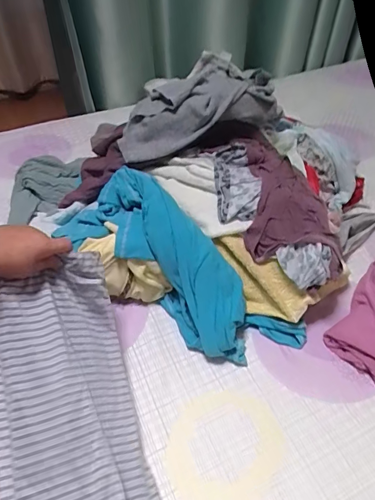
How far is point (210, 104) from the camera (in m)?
0.722
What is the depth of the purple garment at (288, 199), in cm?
72.7
